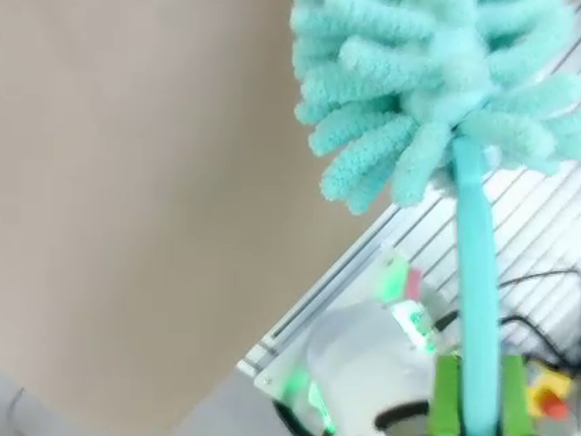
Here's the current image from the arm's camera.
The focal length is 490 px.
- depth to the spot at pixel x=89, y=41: 12.3 in.
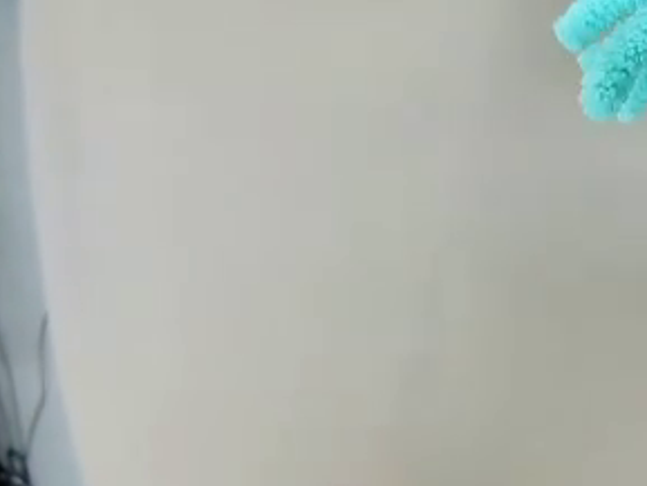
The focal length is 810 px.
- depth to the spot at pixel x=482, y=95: 13.6 in.
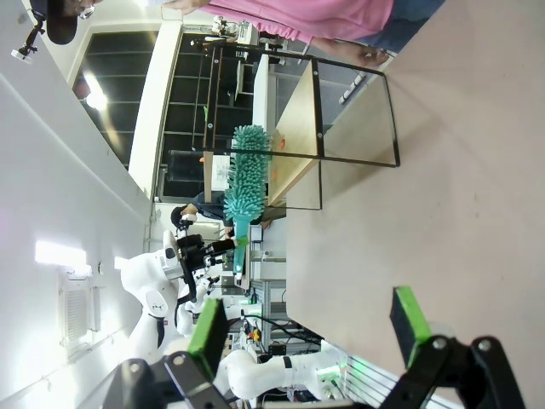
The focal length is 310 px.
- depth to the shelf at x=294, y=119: 24.1 in.
